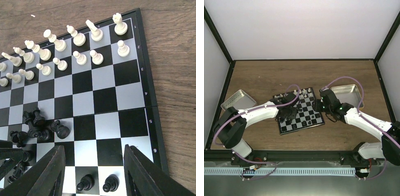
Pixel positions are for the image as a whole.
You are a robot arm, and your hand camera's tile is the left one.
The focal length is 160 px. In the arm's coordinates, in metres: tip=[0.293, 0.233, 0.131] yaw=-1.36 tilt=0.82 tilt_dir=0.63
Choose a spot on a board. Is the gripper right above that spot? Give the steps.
Board: at (146, 81)
Spot straight below the gripper: (128, 151)
Error right in the picture ≈ 0.027 m
Error up in the picture ≈ 0.079 m
Picture right, in the arm's axes = (cos(yaw), sin(yaw)) = (cos(-1.36), sin(-1.36)) = (0.209, -0.978)
Picture up, in the arm's axes = (-sin(yaw), cos(yaw)) = (0.978, 0.209)
Move = error right * picture right + error up * picture up = 0.027 * (0.209, -0.978) + 0.079 * (0.978, 0.209) = (0.083, -0.010) m
Target = tip + move = (0.293, 0.233) + (0.083, -0.010) = (0.376, 0.223) m
Distance to move = sqrt(0.083^2 + (-0.010)^2) = 0.084 m
Lined up (within 0.02 m)? 0.084 >= 0.02, so no
